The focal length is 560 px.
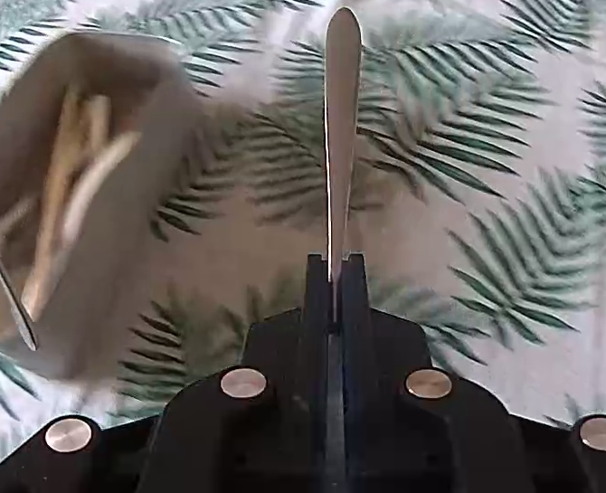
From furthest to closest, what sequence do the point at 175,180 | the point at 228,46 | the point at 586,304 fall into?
the point at 228,46 > the point at 175,180 > the point at 586,304

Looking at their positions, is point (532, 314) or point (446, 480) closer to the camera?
point (446, 480)

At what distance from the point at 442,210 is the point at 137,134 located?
16.7 centimetres

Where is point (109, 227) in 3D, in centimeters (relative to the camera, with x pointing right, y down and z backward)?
(-10.0, -0.7, -27.7)

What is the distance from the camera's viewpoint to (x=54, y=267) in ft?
0.80

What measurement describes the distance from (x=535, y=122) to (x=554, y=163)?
32mm

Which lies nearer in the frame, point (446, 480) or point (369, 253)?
point (446, 480)

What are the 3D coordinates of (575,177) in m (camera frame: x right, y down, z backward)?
(0.153, -0.034, -0.286)

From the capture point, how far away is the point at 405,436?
0.08 metres

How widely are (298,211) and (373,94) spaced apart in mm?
96

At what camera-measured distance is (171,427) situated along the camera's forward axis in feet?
0.25

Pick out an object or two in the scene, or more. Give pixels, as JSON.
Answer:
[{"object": "tray", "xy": [147, 106]}]

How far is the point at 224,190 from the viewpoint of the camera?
0.32m

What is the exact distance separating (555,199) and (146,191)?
22.6cm

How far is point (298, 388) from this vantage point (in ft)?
0.29

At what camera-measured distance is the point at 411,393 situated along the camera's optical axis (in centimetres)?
8.2

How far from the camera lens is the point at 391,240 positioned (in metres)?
0.29

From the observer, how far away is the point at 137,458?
0.08 metres
